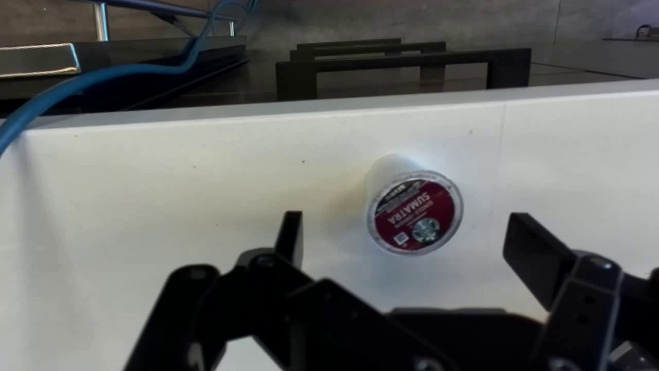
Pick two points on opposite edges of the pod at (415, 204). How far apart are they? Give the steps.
Actual size: about 4.8 cm
Edge pixels: (366, 204), (463, 205)
Size in pixels = sqrt((463 - 366)^2 + (205 - 204)^2) = 97 px
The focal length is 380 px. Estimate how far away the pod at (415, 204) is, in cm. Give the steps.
Depth = focal length * actual size / size in pixels = 380 * 4.8 / 97 = 18.8 cm
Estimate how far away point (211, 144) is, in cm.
21.6
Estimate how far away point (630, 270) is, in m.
0.269
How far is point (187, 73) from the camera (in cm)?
45.4
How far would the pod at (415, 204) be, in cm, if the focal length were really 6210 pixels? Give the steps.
Depth = focal length * actual size / size in pixels = 6210 * 4.8 / 97 = 307.3 cm
